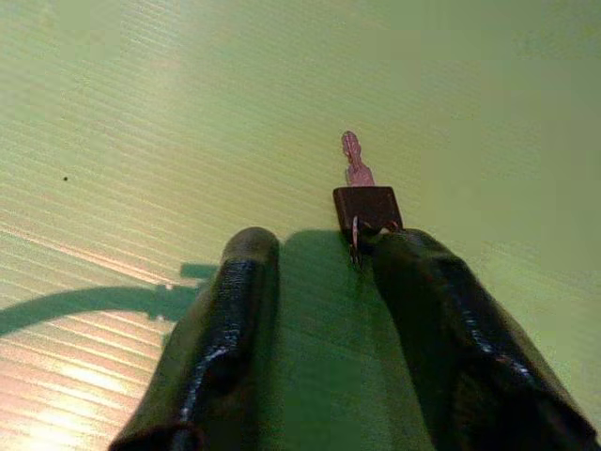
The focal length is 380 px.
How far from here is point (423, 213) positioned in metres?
0.122

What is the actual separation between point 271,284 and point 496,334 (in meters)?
0.050

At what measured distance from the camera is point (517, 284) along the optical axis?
0.392 feet

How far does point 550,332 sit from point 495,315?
0.069 m

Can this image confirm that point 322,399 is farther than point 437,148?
No

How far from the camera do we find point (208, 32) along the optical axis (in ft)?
0.443

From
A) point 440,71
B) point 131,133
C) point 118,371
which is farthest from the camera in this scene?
point 440,71

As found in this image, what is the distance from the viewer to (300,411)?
3.66 inches

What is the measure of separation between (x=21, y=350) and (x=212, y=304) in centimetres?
5.4

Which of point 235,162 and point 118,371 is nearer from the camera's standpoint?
point 118,371

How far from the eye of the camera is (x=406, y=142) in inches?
5.26

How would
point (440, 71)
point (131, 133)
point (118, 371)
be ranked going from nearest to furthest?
point (118, 371) < point (131, 133) < point (440, 71)

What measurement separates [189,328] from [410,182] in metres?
0.089

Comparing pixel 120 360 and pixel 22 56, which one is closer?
pixel 120 360

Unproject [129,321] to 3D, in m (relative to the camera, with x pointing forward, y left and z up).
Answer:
(0.096, 0.044, -0.025)

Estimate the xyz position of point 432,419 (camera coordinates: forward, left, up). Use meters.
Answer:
(0.075, -0.026, -0.039)

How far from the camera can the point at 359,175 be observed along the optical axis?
12.3 cm

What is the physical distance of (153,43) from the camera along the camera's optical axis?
12.9 cm

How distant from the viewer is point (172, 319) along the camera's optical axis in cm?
9.8

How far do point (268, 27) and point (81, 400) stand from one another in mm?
131

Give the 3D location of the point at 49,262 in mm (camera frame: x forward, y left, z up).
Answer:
(97, 65, -10)

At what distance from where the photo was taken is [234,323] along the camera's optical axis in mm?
64

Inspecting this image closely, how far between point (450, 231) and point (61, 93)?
129 mm
